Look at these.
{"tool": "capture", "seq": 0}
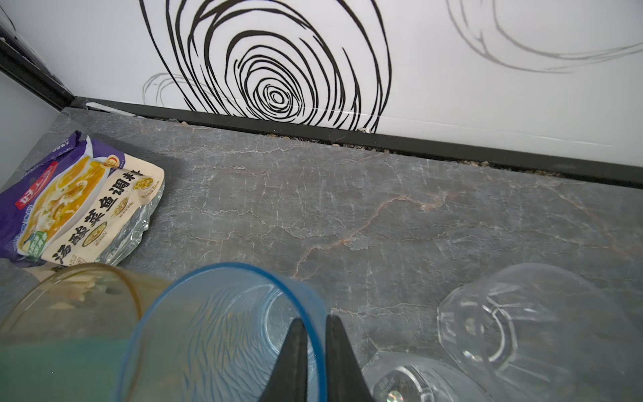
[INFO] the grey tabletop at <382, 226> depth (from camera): 9.8 inches
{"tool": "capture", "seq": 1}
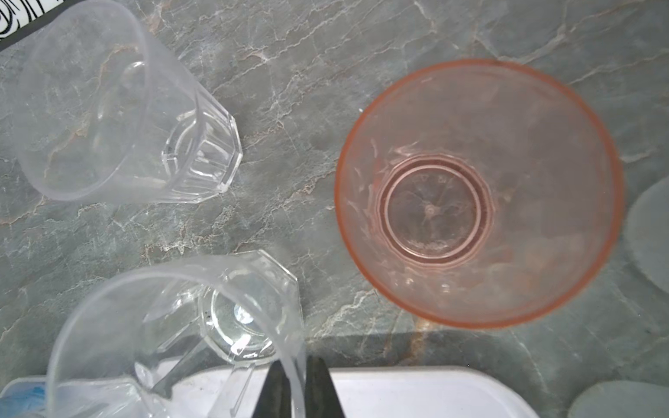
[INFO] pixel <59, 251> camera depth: 8.7 inches
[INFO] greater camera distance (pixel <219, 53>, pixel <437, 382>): pixel <219, 53>
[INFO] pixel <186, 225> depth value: 7.8 inches
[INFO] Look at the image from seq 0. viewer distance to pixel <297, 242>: 10.0 inches
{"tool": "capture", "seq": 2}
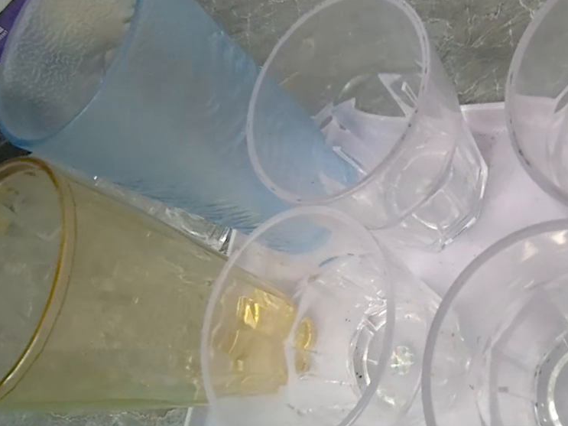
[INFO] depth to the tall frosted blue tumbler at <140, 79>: 8.2 inches
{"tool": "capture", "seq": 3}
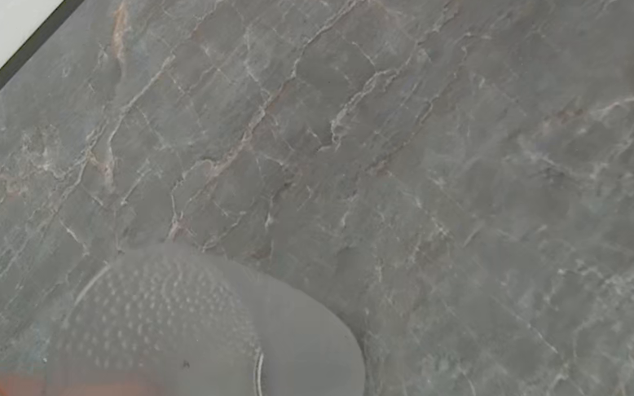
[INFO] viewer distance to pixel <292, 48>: 10.8 inches
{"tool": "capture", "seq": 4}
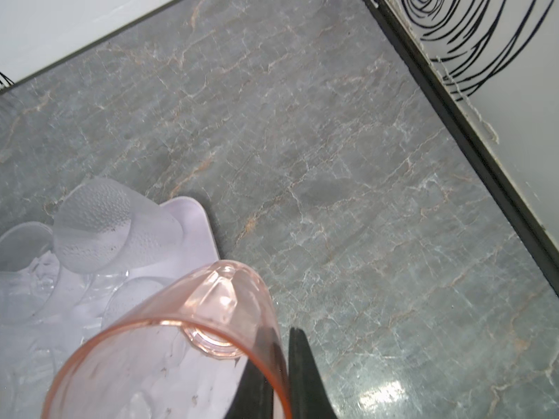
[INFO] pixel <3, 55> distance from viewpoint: 15.3 inches
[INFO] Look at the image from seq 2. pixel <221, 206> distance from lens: 10.3 inches
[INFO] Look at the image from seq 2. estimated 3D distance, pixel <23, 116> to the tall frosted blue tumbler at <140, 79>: 2.4 inches
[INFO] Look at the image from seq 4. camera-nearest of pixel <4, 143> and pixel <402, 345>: pixel <402, 345>
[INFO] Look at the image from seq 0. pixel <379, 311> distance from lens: 8.6 inches
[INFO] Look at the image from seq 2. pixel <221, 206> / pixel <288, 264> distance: 2.0 inches
